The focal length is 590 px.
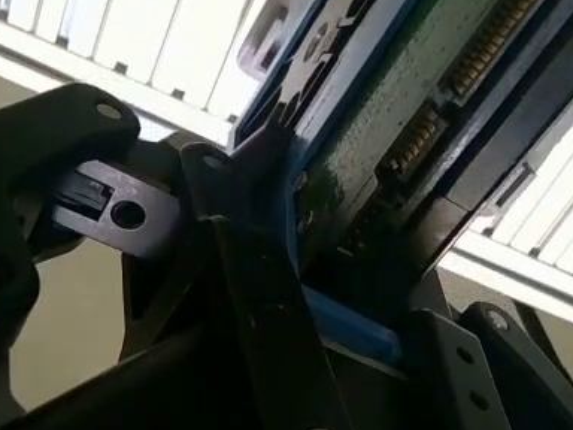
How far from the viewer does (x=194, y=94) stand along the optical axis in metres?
0.399

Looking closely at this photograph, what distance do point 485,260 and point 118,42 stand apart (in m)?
0.303

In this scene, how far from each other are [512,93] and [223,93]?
1.021 ft

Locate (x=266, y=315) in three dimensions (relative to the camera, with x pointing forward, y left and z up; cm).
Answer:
(8.2, 0.3, -1.4)

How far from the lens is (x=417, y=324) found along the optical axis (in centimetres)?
10.7

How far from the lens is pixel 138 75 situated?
395 mm

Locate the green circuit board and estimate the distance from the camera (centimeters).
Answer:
[439, 64], 10.9 centimeters

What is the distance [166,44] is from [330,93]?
273mm

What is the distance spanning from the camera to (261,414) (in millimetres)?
67

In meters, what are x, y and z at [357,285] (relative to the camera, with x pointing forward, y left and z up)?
(0.118, -0.014, -0.014)

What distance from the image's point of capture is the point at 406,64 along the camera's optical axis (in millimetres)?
119

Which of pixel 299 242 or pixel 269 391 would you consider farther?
pixel 299 242

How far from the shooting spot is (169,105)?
0.398 m

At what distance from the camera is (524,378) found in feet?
0.354

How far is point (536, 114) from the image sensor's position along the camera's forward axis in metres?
0.102

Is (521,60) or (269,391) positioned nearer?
(269,391)

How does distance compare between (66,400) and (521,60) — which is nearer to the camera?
(66,400)

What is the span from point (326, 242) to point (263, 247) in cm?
2.6
